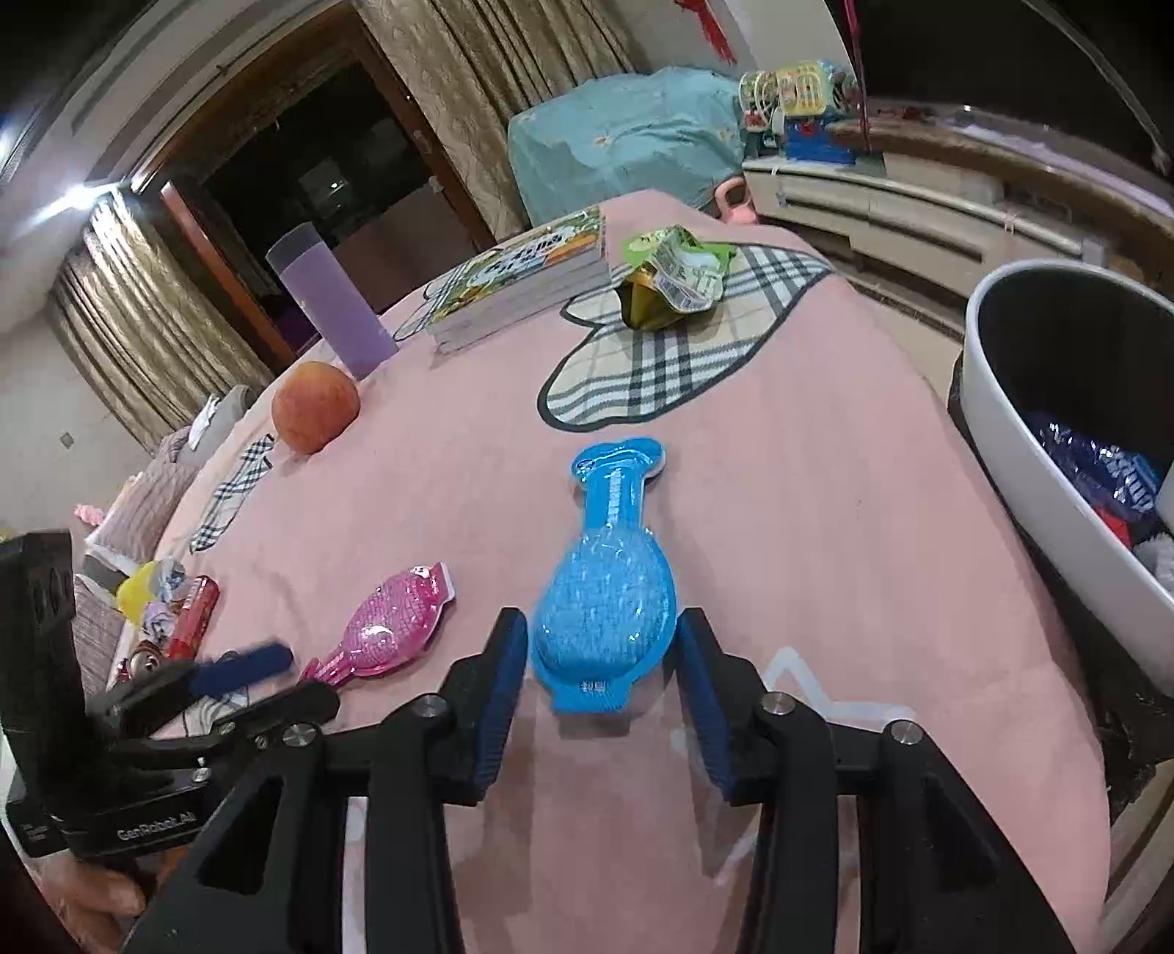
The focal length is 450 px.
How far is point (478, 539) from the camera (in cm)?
18.8
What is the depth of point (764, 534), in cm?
13.3
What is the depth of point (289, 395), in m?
0.345
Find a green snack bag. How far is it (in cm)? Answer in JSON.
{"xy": [676, 272], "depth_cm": 22.8}
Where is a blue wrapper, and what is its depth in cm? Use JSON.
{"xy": [602, 588], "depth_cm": 12.4}
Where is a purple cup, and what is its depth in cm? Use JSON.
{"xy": [331, 309], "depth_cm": 38.9}
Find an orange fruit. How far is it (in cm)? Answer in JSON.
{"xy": [316, 404], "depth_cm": 35.2}
